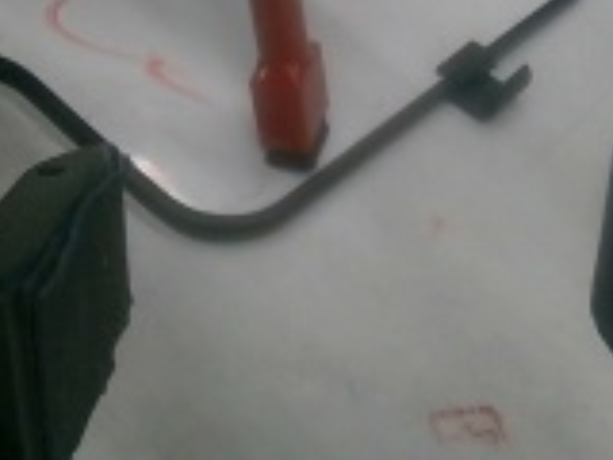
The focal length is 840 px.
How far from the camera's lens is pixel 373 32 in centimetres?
21.4

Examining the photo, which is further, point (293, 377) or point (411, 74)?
point (411, 74)

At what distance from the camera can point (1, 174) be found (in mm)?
173

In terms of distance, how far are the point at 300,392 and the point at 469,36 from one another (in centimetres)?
11.2

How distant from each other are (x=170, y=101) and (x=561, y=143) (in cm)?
9.6

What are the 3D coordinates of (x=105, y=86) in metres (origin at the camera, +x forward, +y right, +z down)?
(0.187, -0.046, -0.033)

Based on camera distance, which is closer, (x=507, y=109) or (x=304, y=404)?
(x=304, y=404)

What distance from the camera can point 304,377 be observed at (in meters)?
0.158

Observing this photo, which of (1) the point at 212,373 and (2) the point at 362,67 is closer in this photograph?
(1) the point at 212,373

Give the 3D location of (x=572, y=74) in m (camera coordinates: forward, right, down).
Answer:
(0.221, 0.071, -0.042)

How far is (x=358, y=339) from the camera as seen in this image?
0.539ft

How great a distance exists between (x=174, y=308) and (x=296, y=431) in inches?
1.31

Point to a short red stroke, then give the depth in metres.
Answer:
(174,78), 0.192 metres

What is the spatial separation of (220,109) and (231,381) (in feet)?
0.215

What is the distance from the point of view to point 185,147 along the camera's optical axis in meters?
0.181

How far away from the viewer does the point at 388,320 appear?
0.168 meters

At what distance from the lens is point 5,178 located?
0.173 meters

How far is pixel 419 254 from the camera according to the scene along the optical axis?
0.179m
